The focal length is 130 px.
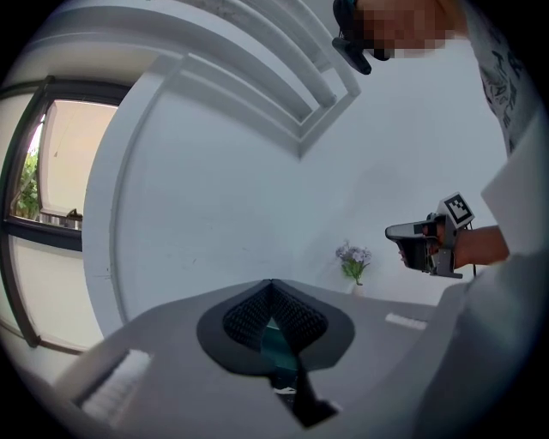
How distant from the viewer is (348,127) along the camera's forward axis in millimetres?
660

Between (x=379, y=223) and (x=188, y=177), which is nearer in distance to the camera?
(x=188, y=177)

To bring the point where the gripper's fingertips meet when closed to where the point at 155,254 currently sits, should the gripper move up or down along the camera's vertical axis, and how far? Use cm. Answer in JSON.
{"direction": "down", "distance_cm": 7.4}

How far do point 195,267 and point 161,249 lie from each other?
0.15 m

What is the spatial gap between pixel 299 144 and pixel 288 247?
0.79m

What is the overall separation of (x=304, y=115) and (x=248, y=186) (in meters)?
0.85

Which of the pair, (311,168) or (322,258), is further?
(311,168)

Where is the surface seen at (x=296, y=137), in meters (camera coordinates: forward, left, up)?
(0.898, -0.182, 0.620)

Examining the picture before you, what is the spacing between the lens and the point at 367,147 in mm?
576

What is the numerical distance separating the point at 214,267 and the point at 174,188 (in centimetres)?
35.5

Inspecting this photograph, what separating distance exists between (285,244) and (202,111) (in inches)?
33.13

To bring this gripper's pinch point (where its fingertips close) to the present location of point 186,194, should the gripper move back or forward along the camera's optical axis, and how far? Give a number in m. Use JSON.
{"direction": "forward", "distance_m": 0.320}

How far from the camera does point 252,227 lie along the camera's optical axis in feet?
2.11

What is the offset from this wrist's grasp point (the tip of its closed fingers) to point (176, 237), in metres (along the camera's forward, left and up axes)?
(0.297, 0.360, -0.020)

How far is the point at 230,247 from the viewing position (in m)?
0.56

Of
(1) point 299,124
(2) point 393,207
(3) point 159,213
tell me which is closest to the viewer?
(3) point 159,213

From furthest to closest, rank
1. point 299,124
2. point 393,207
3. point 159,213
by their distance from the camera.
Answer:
point 299,124, point 393,207, point 159,213

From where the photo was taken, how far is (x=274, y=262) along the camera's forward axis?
0.75m

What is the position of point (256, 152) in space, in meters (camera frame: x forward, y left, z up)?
(0.650, 0.085, 0.354)

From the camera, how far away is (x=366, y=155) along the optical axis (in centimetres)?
58.0

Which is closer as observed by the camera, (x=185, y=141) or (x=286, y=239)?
(x=185, y=141)

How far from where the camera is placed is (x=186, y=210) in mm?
433

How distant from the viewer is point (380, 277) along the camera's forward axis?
1.554ft

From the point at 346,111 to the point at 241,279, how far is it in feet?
4.04

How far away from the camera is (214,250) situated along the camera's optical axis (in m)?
0.51

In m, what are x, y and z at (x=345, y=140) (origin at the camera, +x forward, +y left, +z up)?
(0.678, -0.454, 0.487)

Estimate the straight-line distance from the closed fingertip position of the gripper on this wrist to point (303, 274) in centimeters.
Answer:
78.0
